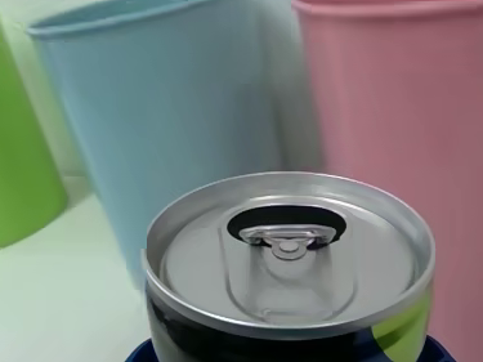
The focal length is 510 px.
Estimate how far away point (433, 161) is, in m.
0.214
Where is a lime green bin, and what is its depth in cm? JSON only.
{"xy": [21, 184], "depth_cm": 53.7}
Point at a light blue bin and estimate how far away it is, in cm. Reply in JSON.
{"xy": [150, 102], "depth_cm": 32.5}
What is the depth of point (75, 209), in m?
0.603
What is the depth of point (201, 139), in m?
0.346
